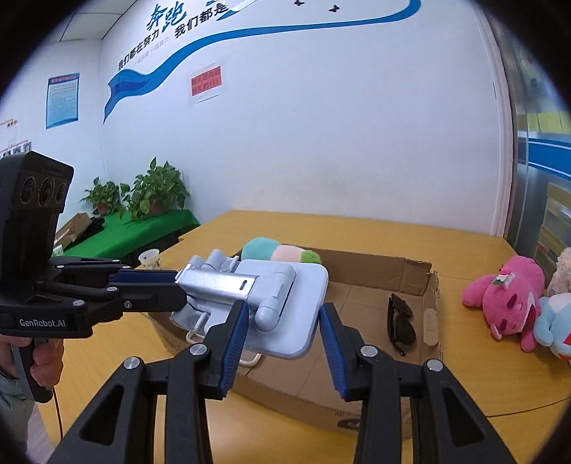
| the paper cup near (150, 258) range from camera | 0.572 m |
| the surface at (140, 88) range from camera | 1.185 m |
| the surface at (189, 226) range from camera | 1.369 m |
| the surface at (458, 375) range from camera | 0.229 m |
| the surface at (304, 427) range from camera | 0.213 m |
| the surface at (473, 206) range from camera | 0.691 m |
